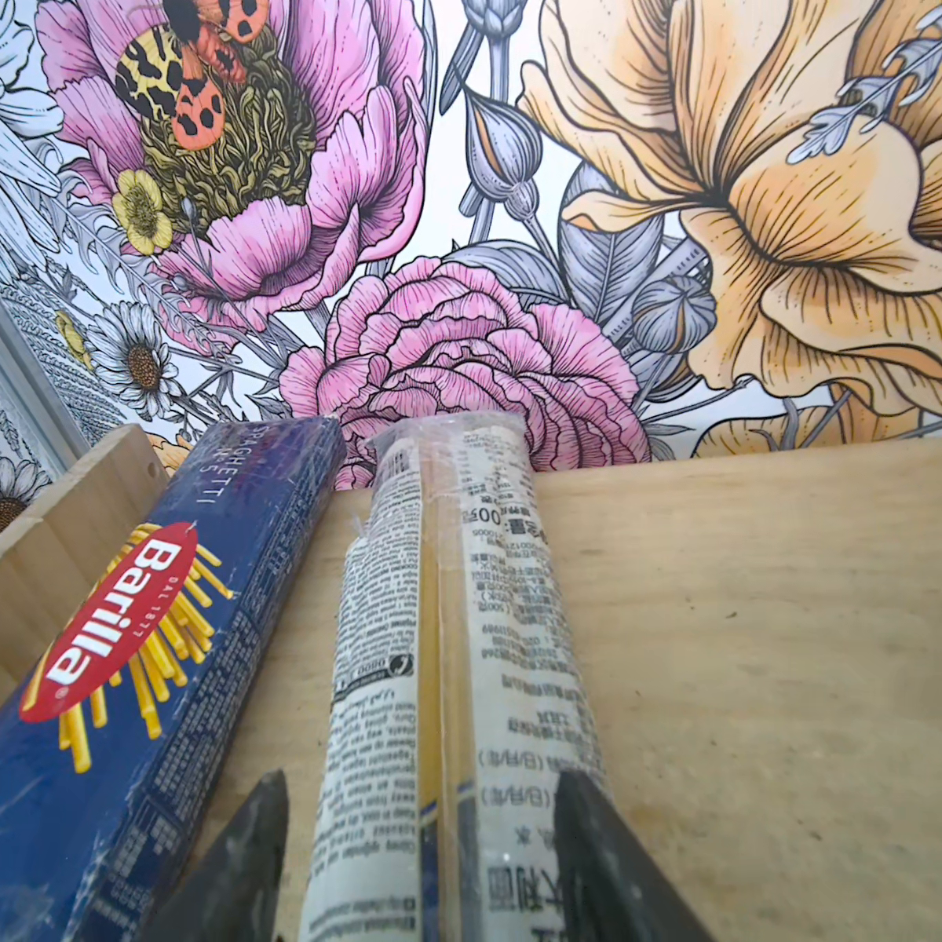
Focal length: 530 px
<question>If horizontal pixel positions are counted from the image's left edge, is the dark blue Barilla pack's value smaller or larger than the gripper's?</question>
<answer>smaller</answer>
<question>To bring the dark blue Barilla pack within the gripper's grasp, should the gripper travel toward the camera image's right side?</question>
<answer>no</answer>
